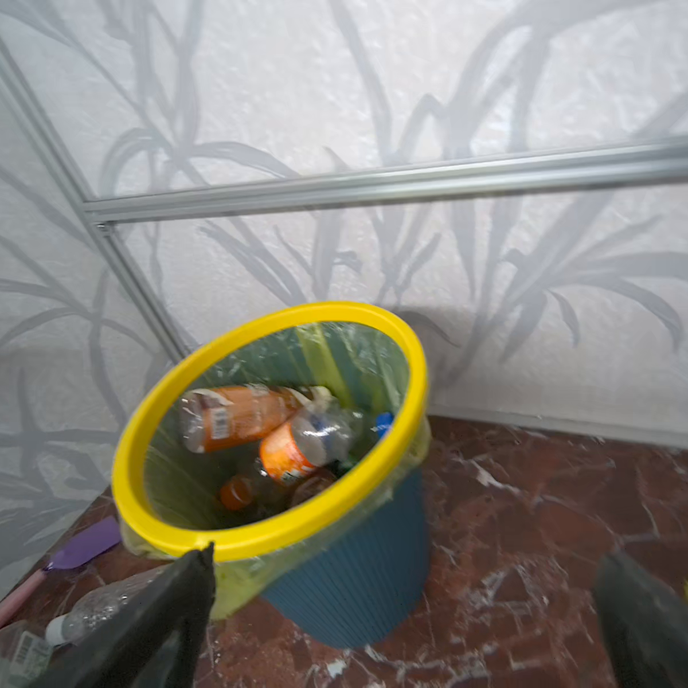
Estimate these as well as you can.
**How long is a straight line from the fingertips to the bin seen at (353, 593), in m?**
Approximately 0.313 m

